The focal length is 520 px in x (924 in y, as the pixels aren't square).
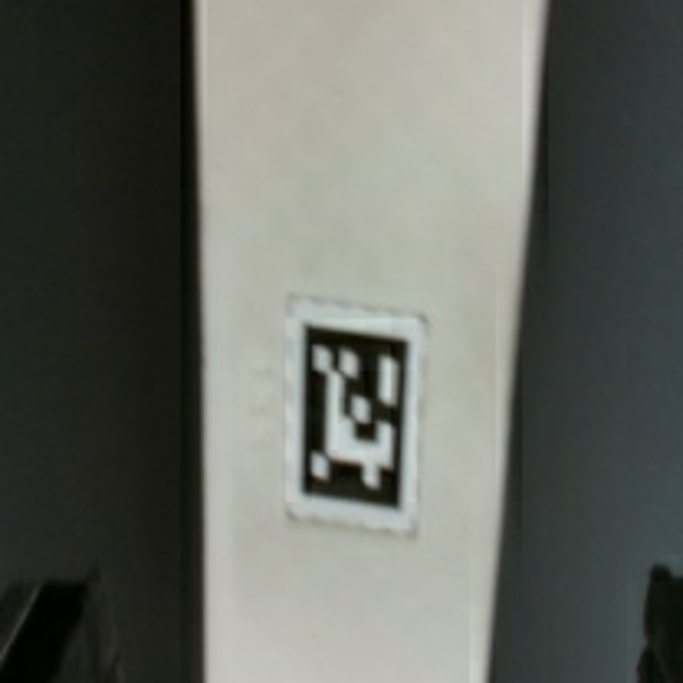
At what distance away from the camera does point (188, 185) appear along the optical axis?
0.123 m

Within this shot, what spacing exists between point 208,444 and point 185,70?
2.04 inches

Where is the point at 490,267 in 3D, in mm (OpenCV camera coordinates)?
(26, -7, 90)

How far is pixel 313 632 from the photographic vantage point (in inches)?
4.01

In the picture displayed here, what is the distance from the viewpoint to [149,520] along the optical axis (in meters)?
0.137

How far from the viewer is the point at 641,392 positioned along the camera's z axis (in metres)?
0.128

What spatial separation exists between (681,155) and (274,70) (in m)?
0.094

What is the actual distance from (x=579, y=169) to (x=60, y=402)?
0.428 ft

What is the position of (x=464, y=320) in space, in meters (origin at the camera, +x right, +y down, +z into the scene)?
(0.022, -0.002, 0.092)

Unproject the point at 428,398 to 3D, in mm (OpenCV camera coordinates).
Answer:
(16, 6, 94)

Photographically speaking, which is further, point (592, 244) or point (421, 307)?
point (592, 244)

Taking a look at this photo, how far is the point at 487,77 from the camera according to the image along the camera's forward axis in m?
0.085

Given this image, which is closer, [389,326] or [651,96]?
[389,326]

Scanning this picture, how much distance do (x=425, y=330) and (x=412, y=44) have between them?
1.08 inches

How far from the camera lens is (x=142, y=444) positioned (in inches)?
5.27

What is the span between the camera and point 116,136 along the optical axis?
0.122m

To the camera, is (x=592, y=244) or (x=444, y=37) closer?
(x=444, y=37)

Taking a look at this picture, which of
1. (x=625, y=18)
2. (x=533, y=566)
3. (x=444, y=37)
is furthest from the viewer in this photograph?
(x=533, y=566)

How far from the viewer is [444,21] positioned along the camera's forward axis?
84 mm

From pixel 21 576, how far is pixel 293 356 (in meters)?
0.098

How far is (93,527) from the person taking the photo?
13.8 centimetres

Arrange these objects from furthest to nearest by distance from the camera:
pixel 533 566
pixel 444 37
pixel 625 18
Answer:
1. pixel 533 566
2. pixel 625 18
3. pixel 444 37
